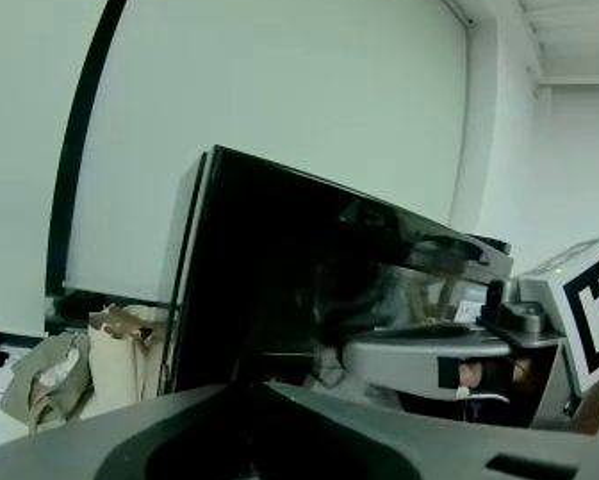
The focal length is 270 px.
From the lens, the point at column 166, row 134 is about 69.9 cm away.
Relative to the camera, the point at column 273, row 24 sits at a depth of 78.7 cm.
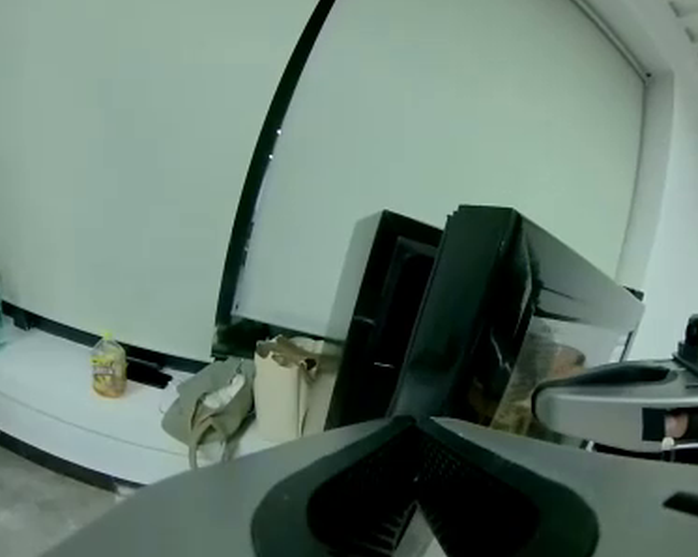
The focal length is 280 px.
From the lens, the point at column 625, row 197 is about 101.5 cm away.
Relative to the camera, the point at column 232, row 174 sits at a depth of 79.0 cm.
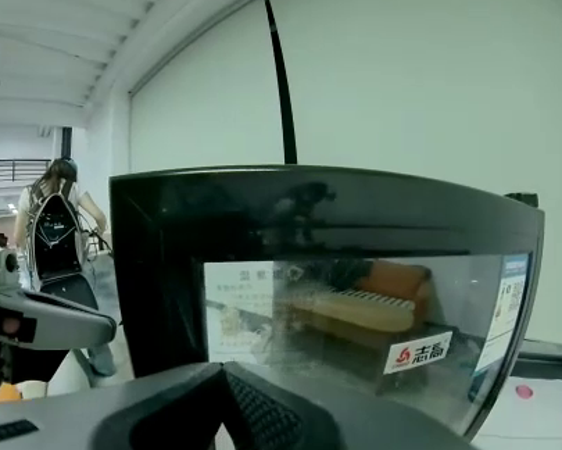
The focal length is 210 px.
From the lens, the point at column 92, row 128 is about 193.5 cm away.
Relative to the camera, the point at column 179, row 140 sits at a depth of 139.7 cm.
